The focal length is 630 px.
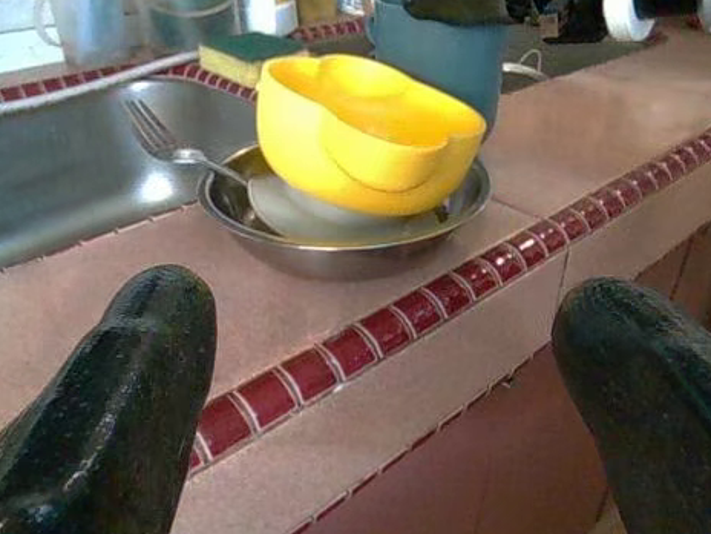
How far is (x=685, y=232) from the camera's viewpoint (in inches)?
18.07

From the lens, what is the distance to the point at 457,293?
28.8 centimetres

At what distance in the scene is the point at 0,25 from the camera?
1.982ft

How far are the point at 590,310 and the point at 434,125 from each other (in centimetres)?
24.1

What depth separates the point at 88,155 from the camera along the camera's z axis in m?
0.621

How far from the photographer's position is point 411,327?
0.881ft

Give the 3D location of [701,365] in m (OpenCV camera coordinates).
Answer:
(0.041, 0.012, 0.074)

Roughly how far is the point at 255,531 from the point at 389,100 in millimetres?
228

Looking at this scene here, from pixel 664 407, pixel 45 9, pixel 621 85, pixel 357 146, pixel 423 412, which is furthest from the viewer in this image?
pixel 45 9

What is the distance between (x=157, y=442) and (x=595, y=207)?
0.327m

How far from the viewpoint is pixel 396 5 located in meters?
0.361

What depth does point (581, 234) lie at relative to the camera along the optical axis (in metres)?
0.339

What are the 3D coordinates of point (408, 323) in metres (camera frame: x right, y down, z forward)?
(0.023, 0.024, 0.269)

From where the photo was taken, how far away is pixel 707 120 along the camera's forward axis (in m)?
0.477

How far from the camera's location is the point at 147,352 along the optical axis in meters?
0.076

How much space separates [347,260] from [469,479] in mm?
359

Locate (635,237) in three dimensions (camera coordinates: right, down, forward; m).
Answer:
(0.175, -0.019, 0.389)

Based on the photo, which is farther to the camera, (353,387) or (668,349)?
(353,387)

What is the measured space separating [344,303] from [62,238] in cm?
45.7

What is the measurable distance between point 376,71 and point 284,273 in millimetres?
135

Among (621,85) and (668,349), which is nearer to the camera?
(668,349)

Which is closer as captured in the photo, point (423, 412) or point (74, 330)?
point (74, 330)

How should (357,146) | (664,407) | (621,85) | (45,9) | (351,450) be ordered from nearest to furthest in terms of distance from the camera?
(664,407) → (357,146) → (351,450) → (621,85) → (45,9)
